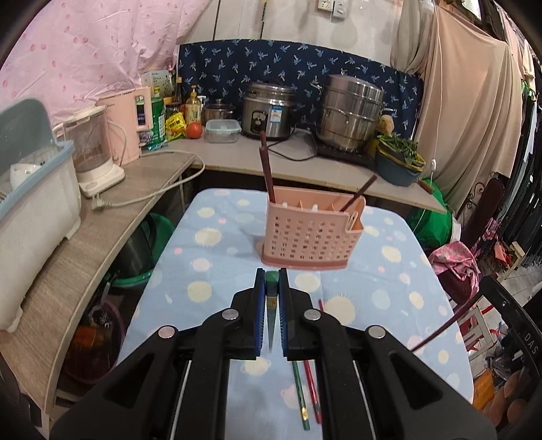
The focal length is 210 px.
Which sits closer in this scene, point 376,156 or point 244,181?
point 244,181

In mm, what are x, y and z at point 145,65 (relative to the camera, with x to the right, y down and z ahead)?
(-622, -762, 668)

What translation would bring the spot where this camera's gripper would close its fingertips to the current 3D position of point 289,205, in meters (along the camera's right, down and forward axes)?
(0.035, -0.062, 0.263)

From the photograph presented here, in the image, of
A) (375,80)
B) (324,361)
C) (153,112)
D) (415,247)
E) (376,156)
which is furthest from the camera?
(375,80)

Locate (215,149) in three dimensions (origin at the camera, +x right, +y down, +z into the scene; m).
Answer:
(-0.219, -0.274, 0.761)

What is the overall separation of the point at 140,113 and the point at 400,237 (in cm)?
95.5

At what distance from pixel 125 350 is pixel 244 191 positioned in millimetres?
522

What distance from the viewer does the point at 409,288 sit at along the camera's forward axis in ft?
1.26

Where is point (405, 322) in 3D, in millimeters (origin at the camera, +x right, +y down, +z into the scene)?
(267, 204, 315)

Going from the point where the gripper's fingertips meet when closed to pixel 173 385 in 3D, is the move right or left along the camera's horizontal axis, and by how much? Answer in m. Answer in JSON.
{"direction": "left", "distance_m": 0.031}

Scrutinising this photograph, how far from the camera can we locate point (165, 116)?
826mm

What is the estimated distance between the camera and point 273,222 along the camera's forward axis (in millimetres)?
350

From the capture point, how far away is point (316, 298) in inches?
14.18

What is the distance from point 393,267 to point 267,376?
371 millimetres

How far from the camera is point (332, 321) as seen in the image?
6.9 centimetres

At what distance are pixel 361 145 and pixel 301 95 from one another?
47.0cm

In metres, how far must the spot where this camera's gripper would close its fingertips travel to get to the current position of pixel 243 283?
0.26

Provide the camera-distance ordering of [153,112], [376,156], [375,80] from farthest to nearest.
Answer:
1. [375,80]
2. [376,156]
3. [153,112]

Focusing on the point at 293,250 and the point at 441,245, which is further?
the point at 441,245

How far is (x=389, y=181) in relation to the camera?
0.78m

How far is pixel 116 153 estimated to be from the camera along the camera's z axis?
19.91 inches

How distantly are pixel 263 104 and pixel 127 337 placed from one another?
896 mm

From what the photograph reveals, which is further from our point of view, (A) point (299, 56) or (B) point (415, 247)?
(A) point (299, 56)

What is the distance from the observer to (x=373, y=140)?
869 mm

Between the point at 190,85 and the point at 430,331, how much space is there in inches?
58.38

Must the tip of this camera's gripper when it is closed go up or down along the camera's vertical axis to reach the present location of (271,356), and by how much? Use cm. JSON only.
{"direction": "down", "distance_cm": 17.4}

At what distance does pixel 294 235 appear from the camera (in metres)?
0.36
